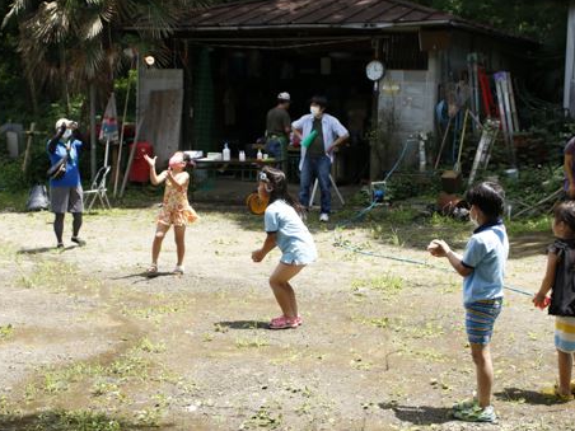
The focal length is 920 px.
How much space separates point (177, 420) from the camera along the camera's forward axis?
567cm

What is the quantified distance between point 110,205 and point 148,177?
1.77 meters

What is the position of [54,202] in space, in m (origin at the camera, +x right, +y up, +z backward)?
(-2.92, 0.16, -11.45)

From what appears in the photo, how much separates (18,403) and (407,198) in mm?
10201

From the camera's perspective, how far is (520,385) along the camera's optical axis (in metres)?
6.42

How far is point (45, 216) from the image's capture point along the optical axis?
14.5 m

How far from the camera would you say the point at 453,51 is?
663 inches

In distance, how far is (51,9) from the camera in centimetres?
1578

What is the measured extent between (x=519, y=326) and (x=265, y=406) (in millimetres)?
3020

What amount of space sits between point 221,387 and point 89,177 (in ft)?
39.3

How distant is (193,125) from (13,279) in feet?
29.5

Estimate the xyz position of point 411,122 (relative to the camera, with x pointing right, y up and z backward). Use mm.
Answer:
(2188, 1640, -16286)

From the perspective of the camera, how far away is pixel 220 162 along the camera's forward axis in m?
16.0

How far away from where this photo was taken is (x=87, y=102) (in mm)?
17332

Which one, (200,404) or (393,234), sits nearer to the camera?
(200,404)

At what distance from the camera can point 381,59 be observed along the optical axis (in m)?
16.4

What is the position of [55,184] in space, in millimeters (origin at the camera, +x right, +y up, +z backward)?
(-2905, 382, -11450)

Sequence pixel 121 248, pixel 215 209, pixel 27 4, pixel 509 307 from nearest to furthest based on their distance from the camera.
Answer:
pixel 509 307 < pixel 121 248 < pixel 215 209 < pixel 27 4

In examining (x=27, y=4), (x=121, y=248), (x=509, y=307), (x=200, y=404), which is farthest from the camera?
(x=27, y=4)

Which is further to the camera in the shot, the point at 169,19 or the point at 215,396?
the point at 169,19

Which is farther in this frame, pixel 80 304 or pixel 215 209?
pixel 215 209

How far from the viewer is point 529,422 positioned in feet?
18.6

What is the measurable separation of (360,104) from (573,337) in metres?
14.0
